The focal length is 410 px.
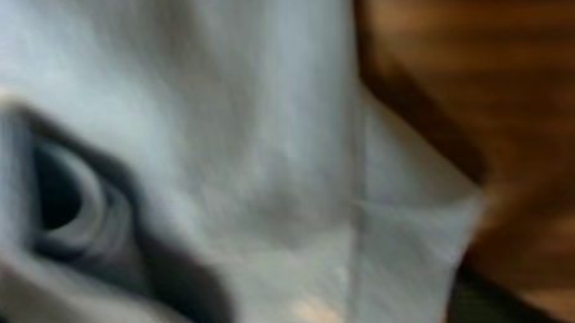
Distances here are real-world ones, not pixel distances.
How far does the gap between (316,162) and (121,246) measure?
1.68 inches

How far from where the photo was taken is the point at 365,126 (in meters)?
0.074

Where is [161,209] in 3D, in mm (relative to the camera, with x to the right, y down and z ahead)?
(-25, 9, 80)

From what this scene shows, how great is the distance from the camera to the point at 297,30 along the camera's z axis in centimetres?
6.5

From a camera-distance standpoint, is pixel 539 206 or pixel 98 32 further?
pixel 539 206

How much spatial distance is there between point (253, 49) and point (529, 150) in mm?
55

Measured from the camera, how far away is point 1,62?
68 millimetres

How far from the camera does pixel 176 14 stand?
6.4 cm

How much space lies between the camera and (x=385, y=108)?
7.9cm

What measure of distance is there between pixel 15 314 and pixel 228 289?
0.041 metres

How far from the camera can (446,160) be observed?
84 mm

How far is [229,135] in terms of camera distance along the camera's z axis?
72mm

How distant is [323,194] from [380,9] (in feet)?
0.114

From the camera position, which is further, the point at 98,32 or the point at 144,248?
the point at 144,248

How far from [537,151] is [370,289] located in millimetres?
43

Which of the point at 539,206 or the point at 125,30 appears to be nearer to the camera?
the point at 125,30

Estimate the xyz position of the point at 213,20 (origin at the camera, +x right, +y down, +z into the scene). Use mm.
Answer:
(-12, -23, 64)

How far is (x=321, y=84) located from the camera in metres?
0.069

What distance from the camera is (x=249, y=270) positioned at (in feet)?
0.288

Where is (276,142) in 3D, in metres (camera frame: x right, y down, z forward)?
(-0.002, -0.003, 0.073)

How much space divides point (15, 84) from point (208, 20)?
38 millimetres
